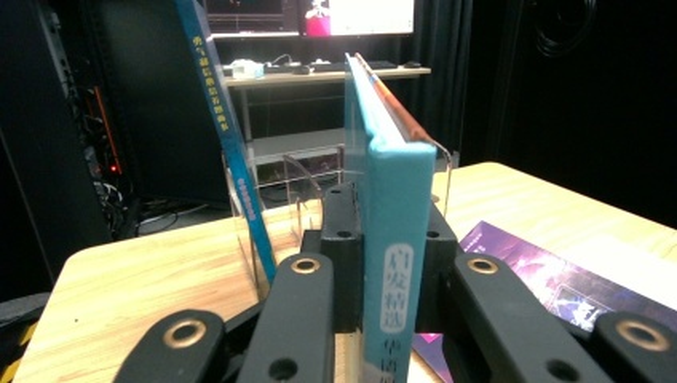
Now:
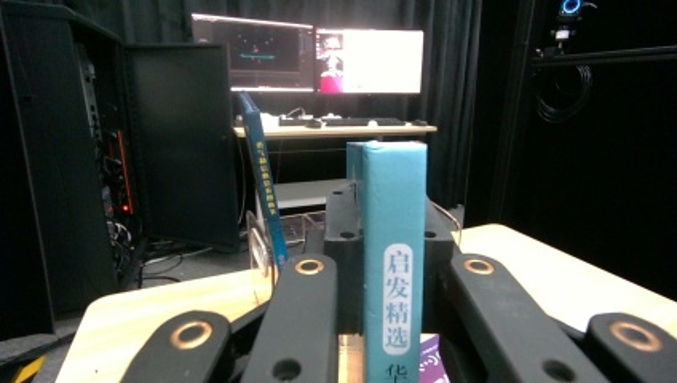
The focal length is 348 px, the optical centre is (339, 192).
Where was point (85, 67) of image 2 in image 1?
[47, 16]
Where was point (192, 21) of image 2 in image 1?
out of view
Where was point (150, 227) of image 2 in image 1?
[142, 187]
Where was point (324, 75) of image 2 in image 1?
[310, 16]
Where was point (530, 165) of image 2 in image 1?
[528, 104]
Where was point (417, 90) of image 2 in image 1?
[410, 29]
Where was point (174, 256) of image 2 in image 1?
[170, 214]
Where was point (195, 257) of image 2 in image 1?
[191, 215]
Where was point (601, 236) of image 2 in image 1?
[596, 174]
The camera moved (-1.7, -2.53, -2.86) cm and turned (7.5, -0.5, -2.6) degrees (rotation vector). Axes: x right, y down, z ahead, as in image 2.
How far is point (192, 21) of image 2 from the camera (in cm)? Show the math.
Match in image 1: out of view, so can't triangulate
Depth by eye: about 161.0 cm
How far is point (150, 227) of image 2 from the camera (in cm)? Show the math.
Match in image 1: (142, 187)
Lens distortion: small
Without the rotation = (142, 187) rotated by (-7.5, 0.5, 2.6) degrees = (144, 224)
Shift in x = 144 - 150 = -6 px, too small to triangulate
Depth by eye: about 191.9 cm
